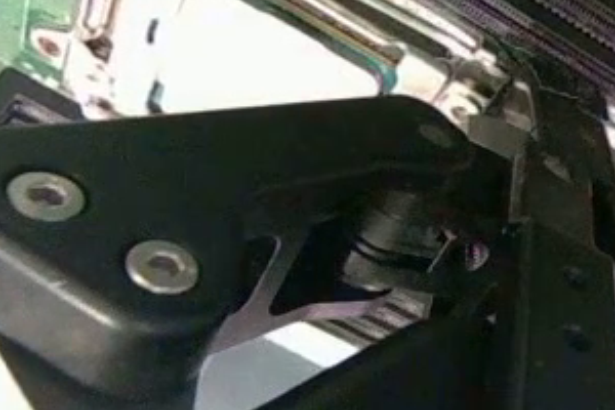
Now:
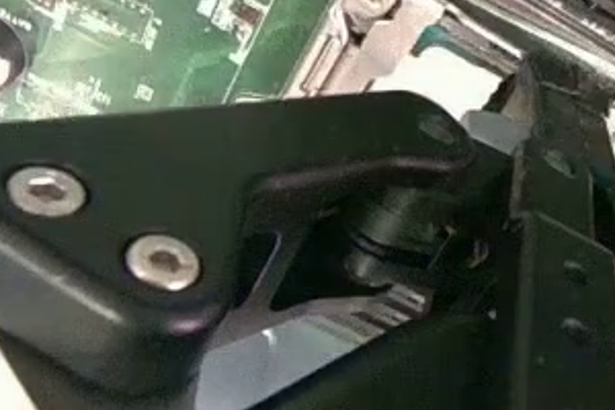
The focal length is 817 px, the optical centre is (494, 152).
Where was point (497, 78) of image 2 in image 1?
[287, 27]
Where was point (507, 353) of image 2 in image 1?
on the gripper
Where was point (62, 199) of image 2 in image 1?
on the gripper
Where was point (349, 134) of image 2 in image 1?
on the gripper
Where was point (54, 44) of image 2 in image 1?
out of view
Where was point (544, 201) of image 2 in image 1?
on the gripper
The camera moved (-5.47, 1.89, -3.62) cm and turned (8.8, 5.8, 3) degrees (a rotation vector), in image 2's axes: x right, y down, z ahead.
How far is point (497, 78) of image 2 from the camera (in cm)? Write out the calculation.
Match in image 1: (287, 27)
Lens distortion: small
Without the rotation = (287, 27) rotated by (-8.8, -5.8, -3) degrees = (196, 165)
Disparity in x = 196 - 497 = -301 px
Pixels from centre = 196 - 494 = -298 px
Depth = (focal length × move right - pixels from centre × move ahead) / disparity = (817 × (-5.47) - (-298) × (-3.62)) / (-301) = (-4468.99 - 1078.76) / (-301) = -5547.75 / (-301) = 18.4 cm
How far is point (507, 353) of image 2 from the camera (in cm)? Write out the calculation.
Match in image 1: it moves with the camera, so can't triangulate
Depth by eye ≈ 7.7 cm
